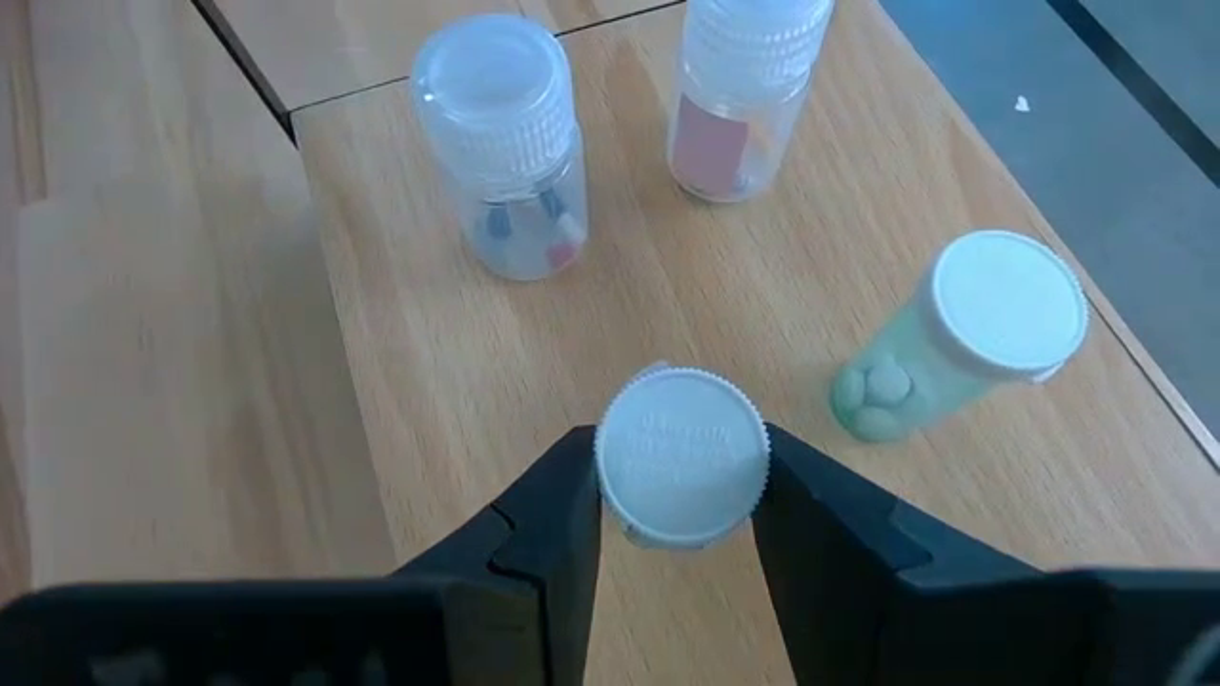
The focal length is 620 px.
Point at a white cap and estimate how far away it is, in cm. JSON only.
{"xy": [679, 444], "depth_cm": 9.1}
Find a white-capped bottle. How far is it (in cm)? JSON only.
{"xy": [752, 39], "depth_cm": 13.4}
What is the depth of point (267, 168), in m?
0.24
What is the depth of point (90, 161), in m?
0.24
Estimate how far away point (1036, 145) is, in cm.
133.6
